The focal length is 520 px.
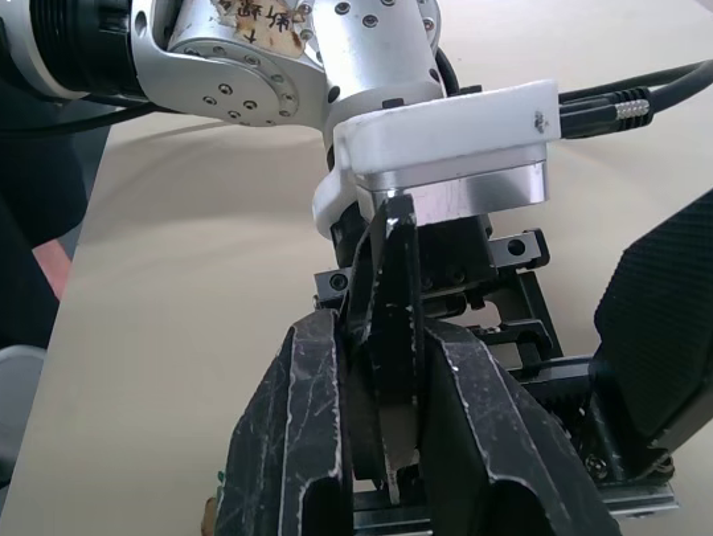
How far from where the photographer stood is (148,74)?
8.22 inches

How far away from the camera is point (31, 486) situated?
0.177m

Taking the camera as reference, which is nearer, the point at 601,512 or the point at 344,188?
the point at 601,512

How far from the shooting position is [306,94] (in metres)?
0.208

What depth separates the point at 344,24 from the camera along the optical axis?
184mm

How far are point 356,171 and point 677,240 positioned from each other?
6.2 centimetres

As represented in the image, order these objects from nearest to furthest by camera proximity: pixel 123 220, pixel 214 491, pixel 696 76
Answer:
pixel 696 76
pixel 214 491
pixel 123 220

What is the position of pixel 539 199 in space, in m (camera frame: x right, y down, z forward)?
(0.041, -0.015, 0.115)

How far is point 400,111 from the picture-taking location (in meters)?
0.106

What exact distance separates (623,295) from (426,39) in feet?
0.406

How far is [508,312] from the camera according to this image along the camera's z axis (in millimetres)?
168

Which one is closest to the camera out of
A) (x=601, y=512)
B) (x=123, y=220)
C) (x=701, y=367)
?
(x=601, y=512)

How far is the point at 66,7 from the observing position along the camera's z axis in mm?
199

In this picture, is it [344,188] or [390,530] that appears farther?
[344,188]

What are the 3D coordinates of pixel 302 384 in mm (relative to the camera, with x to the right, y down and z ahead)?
(-7, 16, 69)

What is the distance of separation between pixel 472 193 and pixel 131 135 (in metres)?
0.248

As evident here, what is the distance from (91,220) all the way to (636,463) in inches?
9.94

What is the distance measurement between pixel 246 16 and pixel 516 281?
0.140 m

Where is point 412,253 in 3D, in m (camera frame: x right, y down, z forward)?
(0.008, -0.002, 0.075)

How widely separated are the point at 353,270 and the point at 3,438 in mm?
358

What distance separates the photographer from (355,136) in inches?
4.36

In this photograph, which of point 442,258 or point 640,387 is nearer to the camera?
point 640,387

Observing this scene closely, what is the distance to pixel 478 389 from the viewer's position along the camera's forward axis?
70 millimetres
